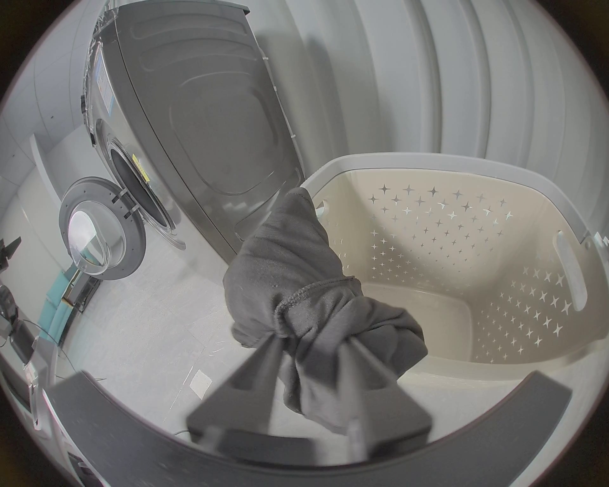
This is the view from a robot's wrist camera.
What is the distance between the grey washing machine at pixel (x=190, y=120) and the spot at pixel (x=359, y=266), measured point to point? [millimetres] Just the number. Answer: 473
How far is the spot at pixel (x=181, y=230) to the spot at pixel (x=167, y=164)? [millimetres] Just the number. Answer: 163
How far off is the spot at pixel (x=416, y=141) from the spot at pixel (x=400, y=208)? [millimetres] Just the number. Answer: 387
